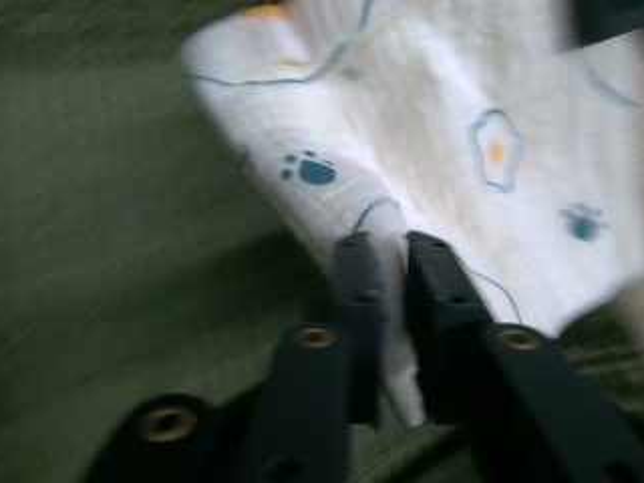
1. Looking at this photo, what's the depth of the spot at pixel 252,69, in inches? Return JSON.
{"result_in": 5.3}
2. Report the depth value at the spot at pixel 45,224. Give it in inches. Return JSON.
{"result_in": 9.2}
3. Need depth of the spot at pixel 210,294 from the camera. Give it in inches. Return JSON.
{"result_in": 9.6}
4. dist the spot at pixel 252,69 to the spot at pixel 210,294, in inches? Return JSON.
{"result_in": 5.6}
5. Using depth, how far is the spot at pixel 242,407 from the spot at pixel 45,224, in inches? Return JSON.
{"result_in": 8.6}
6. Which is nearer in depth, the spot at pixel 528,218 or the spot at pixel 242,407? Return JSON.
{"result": "spot at pixel 242,407"}
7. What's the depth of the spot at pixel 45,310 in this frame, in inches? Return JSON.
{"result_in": 8.6}
